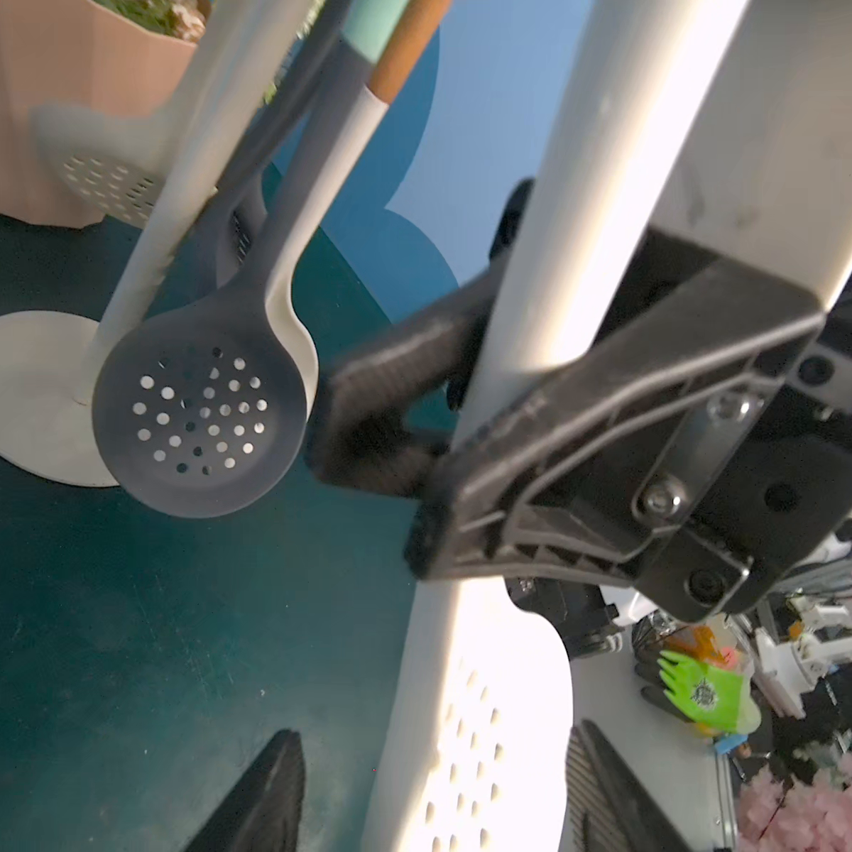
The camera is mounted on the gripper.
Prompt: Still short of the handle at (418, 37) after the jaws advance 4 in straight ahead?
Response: yes

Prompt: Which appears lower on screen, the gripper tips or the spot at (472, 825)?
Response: the spot at (472, 825)

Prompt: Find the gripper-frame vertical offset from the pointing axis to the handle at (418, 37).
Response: 5.4 in up

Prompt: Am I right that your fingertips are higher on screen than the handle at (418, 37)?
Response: no

